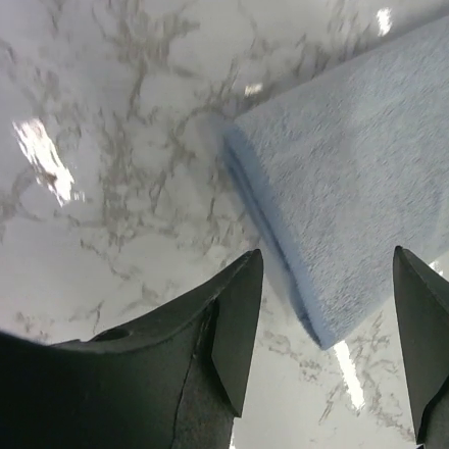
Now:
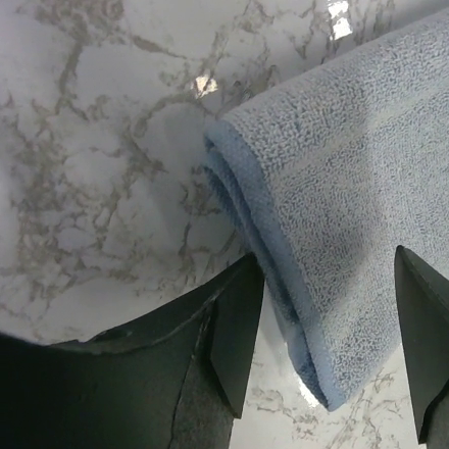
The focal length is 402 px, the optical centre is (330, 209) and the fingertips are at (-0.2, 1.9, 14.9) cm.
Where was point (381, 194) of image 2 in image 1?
[360, 178]
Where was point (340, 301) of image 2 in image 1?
[325, 259]
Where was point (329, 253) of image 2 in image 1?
[315, 222]
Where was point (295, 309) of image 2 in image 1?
[288, 263]
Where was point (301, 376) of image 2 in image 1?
[302, 324]
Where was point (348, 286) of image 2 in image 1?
[332, 248]
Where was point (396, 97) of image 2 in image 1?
[364, 103]
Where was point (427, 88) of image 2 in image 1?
[392, 95]
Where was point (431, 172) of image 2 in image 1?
[405, 162]
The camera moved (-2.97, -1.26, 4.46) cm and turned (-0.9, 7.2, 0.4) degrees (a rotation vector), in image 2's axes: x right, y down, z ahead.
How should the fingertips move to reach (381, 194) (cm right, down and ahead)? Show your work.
Match in image 1: (360, 178)
Lens distortion: small
Without the rotation = (360, 178) rotated by (0.9, -7.2, -0.4) degrees = (309, 172)
Parallax in x = 309 - 381 = -72 px
Pixels from centre = 309 - 330 = -21 px
Depth = (focal length × move right - pixels from centre × move ahead) / parallax = (402 × (-2.97) - (-21) × 4.46) / (-72) = (-1193.94 - (-93.66)) / (-72) = -1100.28 / (-72) = 15.3 cm
Right of the camera = (x - centre x) × depth / focal length = (381 - 330) × 15.3 / 402 = 1.9 cm
Down from the camera = (y - centre y) × depth / focal length = (194 - 209) × 15.3 / 402 = -0.6 cm
Offset = (right, down, depth) - fingertips = (1.9, -0.6, 15.3) - (-0.2, 1.9, 14.9) = (2.1, -2.5, 0.4) cm
Would closing now pinch that exact spot? no
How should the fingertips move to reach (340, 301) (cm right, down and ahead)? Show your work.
Match in image 1: (325, 259)
Lens distortion: small
Without the rotation = (325, 259) rotated by (0.9, -7.2, -0.4) degrees = (275, 253)
Parallax in x = 275 - 340 = -65 px
Pixels from centre = 275 - 330 = -55 px
Depth = (focal length × move right - pixels from centre × move ahead) / parallax = (402 × (-2.97) - (-55) × 4.46) / (-65) = (-1193.94 - (-245.3)) / (-65) = -948.64 / (-65) = 14.6 cm
Right of the camera = (x - centre x) × depth / focal length = (340 - 330) × 14.6 / 402 = 0.4 cm
Down from the camera = (y - centre y) × depth / focal length = (301 - 209) × 14.6 / 402 = 3.3 cm
Offset = (right, down, depth) - fingertips = (0.4, 3.3, 14.6) - (-0.2, 1.9, 14.9) = (0.6, 1.4, -0.3) cm
Would closing now pinch that exact spot? yes
